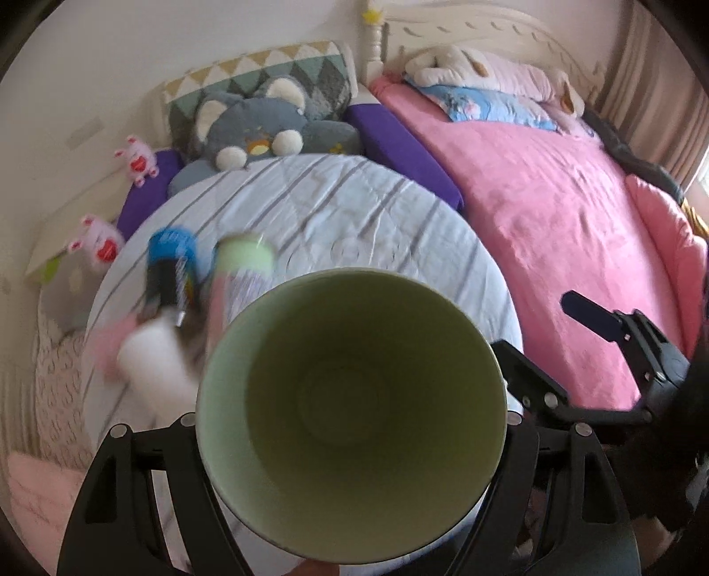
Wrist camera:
Q1. How far back from the lens is the surface at column 562, row 362? Answer in inches. Just the number.
A1. 15.1

Q2. is the surface at column 543, row 138 further away than 10 inches from cam
A2. yes

Q3. How far off is the surface at column 530, row 138 from whoever took this picture? Answer in inches. Just the number.
A3. 27.4

Q4. What's the camera depth reading for the surface at column 565, row 225? Answer in inches. Just the number.
A4. 19.4

